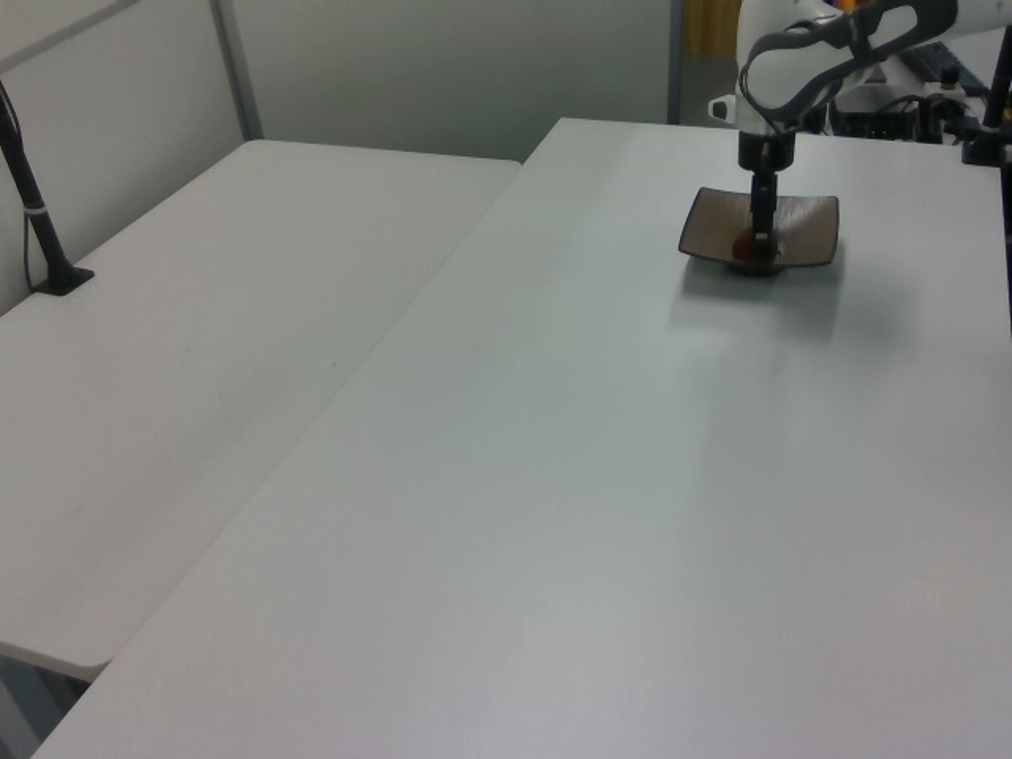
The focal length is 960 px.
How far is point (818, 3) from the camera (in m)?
1.185
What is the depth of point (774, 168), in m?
1.305
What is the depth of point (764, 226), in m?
1.314
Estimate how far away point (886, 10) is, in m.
1.016
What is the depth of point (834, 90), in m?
1.151
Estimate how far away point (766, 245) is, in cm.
134.7
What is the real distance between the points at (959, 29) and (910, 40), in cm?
4.7
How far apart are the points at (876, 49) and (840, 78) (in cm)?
5.2
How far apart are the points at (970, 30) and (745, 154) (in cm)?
35.2
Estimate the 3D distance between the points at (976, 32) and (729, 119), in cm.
36.0
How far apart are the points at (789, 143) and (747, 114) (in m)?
0.074
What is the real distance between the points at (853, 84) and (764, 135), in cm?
14.0
